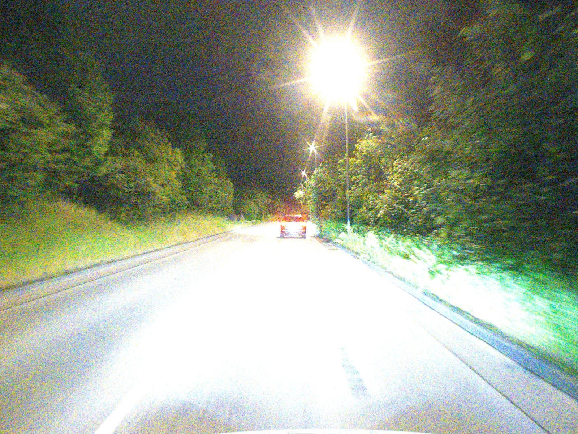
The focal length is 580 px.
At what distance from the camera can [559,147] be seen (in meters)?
7.23

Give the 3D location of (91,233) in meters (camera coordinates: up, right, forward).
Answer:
(-0.47, -6.05, 17.99)

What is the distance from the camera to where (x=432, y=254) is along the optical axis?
12.3 meters

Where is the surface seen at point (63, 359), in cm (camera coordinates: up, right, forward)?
(-143, -238, 623)

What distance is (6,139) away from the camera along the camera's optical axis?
13678mm

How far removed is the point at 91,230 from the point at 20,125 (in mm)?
4969

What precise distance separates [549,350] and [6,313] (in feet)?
25.2

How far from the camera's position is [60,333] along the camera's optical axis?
24.6ft

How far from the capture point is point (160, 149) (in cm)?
2953

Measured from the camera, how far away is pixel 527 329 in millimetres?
6400

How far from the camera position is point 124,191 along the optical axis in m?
24.0

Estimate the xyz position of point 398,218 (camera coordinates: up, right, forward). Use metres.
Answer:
(-0.05, 3.61, 19.13)

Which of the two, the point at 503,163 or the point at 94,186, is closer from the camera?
the point at 503,163

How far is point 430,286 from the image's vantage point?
1097cm

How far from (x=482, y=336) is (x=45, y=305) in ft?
22.9

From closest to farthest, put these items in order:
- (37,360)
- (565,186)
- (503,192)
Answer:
(37,360), (565,186), (503,192)

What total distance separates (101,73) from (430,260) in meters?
13.7

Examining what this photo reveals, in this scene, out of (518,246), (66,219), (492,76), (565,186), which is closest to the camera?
(565,186)

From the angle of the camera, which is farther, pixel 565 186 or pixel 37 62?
pixel 37 62

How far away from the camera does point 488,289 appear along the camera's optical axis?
7.79 meters

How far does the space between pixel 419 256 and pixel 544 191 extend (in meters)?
4.76

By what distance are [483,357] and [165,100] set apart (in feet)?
127

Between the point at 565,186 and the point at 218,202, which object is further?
the point at 218,202
